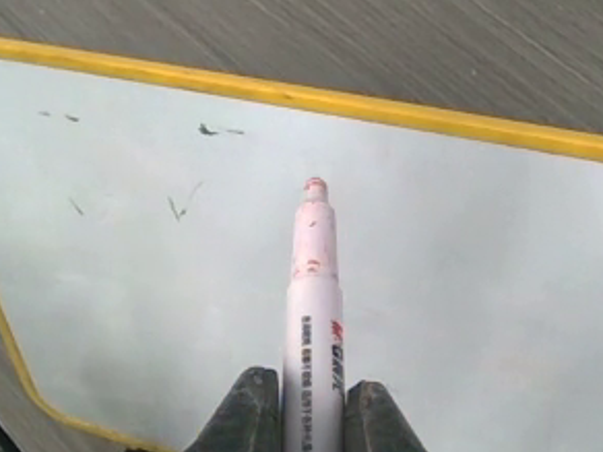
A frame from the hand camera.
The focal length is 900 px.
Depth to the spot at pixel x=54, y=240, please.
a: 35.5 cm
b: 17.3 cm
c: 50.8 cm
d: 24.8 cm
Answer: a
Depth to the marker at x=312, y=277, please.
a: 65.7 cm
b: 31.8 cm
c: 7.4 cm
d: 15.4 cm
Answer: d
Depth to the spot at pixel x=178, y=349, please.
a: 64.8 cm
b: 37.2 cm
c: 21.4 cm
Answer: b
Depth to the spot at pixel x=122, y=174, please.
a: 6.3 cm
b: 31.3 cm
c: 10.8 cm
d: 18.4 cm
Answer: b
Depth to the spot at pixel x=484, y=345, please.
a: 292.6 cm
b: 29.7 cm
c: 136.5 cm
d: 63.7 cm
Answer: b
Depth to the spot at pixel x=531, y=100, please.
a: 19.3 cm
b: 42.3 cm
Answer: b
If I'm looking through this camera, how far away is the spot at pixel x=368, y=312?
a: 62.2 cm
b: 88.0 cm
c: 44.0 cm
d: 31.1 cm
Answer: d
